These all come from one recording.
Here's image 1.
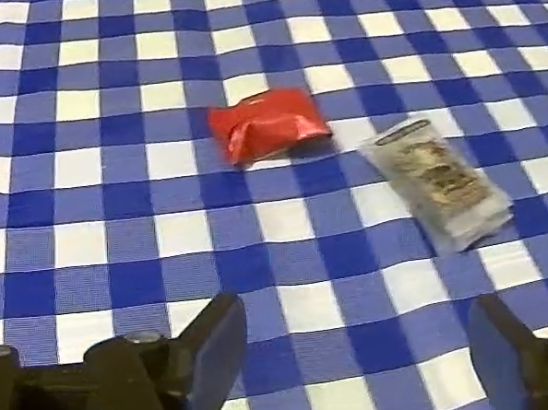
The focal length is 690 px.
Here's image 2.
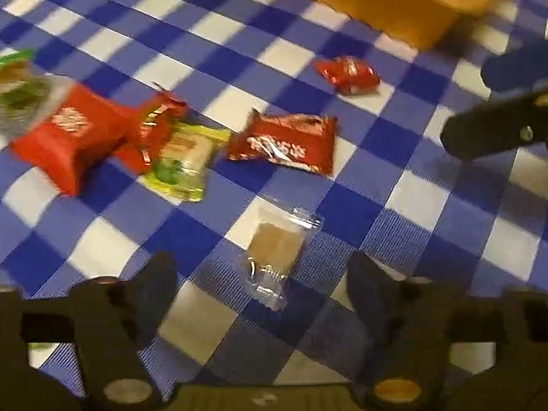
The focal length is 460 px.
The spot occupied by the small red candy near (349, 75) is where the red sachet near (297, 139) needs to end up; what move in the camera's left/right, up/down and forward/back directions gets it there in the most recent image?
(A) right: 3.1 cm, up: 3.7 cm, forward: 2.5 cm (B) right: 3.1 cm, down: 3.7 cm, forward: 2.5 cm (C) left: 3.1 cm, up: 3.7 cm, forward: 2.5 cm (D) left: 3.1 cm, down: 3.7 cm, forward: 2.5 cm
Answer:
A
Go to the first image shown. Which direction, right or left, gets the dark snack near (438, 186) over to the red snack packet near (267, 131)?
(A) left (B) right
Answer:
A
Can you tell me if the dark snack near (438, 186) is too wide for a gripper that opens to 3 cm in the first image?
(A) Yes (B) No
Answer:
A
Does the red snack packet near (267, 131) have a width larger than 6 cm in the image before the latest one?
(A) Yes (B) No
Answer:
B
